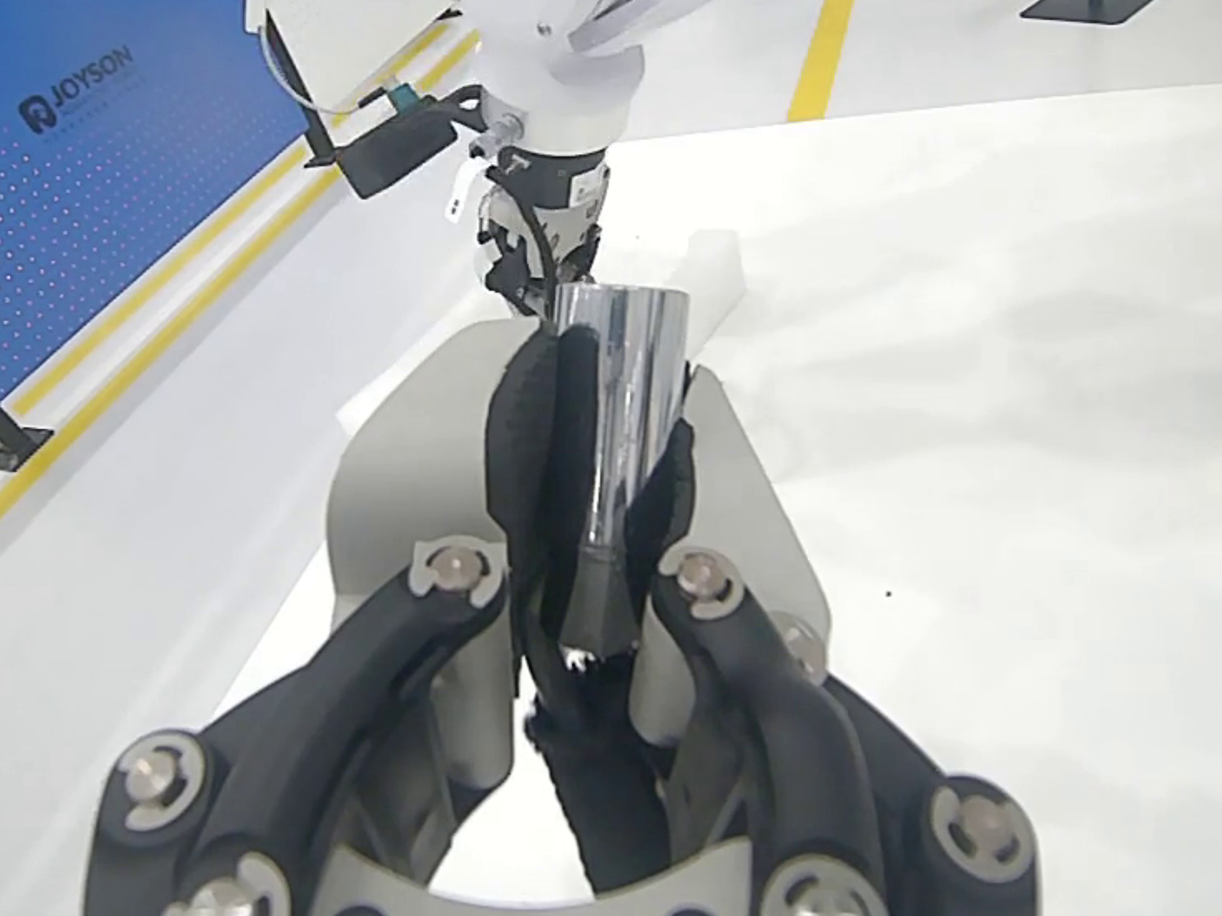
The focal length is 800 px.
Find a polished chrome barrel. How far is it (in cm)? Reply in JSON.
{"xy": [629, 334], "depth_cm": 10.4}
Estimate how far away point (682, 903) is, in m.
0.062
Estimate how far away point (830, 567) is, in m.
0.384
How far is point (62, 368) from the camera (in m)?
2.229
